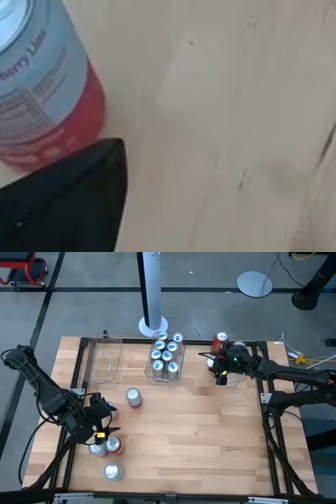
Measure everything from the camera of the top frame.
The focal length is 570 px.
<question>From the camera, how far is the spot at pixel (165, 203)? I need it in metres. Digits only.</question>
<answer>0.305</answer>
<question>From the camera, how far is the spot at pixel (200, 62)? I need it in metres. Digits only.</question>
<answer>0.328</answer>
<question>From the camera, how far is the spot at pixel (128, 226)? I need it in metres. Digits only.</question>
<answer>0.303</answer>
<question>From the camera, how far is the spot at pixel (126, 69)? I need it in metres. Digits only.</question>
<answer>0.330</answer>
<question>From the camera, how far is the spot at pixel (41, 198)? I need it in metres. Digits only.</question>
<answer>0.084</answer>
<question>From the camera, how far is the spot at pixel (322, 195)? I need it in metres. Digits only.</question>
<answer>0.299</answer>
